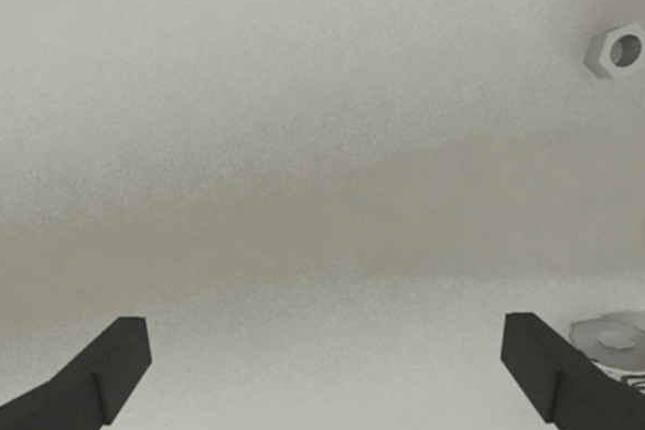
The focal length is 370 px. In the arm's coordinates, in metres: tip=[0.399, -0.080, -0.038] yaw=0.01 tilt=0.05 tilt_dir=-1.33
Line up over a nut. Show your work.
Nut: at (630, 52)
Going straight down, the gripper lands at: (322, 274)
Offset right in the picture ≈ 0.089 m
Offset up in the picture ≈ 0.071 m
Picture right, in the arm's axes = (cos(yaw), sin(yaw)) = (cos(0.01), sin(0.01)) = (1.000, 0.010)
Picture up, in the arm's axes = (-sin(yaw), cos(yaw)) = (-0.010, 1.000)
Move = offset right * picture right + offset up * picture up = 0.089 * (1.000, 0.010) + 0.071 * (-0.010, 1.000) = (0.088, 0.072) m
New position = tip + move = (0.399, -0.080) + (0.088, 0.072) = (0.487, -0.008) m
Length of the move = sqrt(0.088^2 + 0.072^2) = 0.114 m
Already lined up (within 0.02 m)? 0.114 >= 0.02, so no
